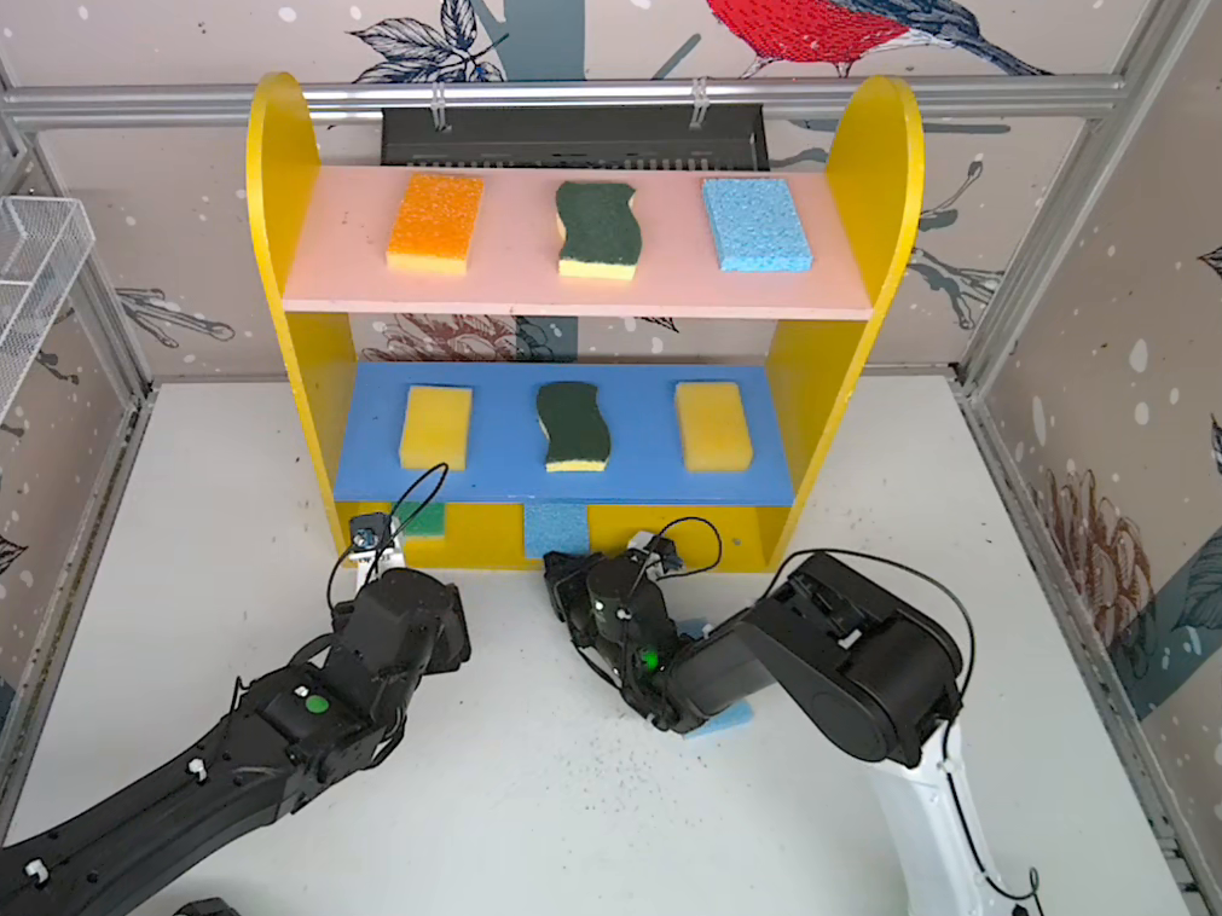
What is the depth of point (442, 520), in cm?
105.0
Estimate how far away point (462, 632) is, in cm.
76.9
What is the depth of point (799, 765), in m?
0.89
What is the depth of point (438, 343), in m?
1.24
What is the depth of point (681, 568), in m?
0.95
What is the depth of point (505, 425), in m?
0.98
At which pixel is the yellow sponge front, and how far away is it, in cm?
(717, 432), 96.2 cm
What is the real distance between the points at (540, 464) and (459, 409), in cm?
11.5
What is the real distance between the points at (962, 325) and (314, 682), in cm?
102.7
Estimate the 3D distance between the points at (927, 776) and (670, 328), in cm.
76.0
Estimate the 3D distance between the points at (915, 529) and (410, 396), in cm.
63.1
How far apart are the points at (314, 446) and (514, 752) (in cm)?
37.0
